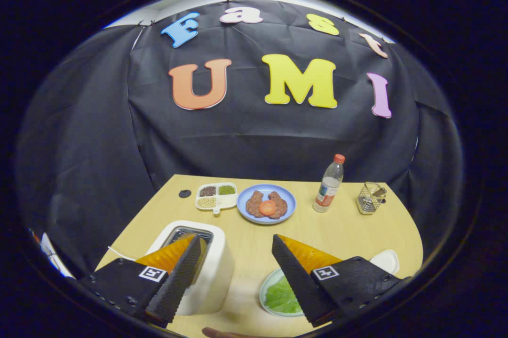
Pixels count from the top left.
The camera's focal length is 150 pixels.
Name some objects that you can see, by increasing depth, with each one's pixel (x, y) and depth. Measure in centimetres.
- plastic bottle: [332, 177], 39.0 cm
- tomato slice: [267, 207], 48.3 cm
- yellow letter M: [317, 75], 48.8 cm
- brown meat patty: [281, 205], 49.5 cm
- brown meat patty: [252, 205], 51.1 cm
- white divided tray: [221, 202], 53.8 cm
- blue plate: [245, 195], 56.6 cm
- orange letter U: [184, 96], 63.2 cm

